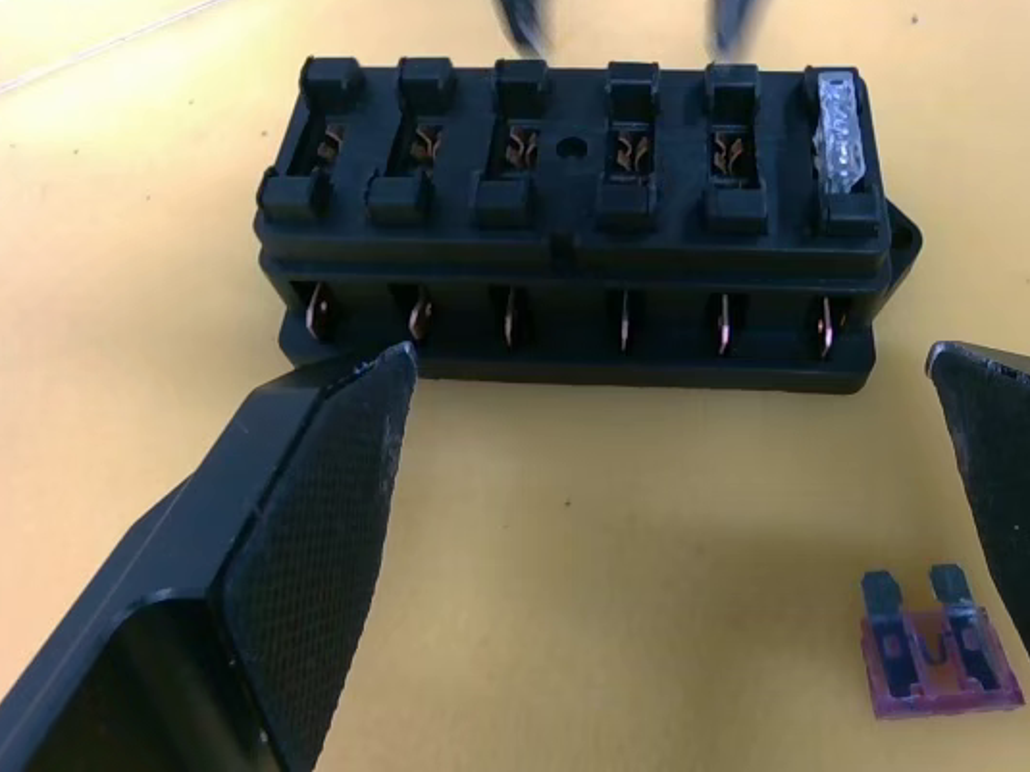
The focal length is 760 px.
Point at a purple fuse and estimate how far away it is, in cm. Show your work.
Pixel: (940, 642)
Edge pixels: (932, 567), (947, 714)
Size in pixels = sqrt((947 - 932)^2 + (714 - 567)^2) = 148 px
Real size: about 1.8 cm
Depth = focal length * real size / size in pixels = 760 * 1.8 / 148 = 9.2 cm
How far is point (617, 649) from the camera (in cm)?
10.1
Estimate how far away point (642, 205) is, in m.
0.100
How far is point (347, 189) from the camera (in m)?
0.109
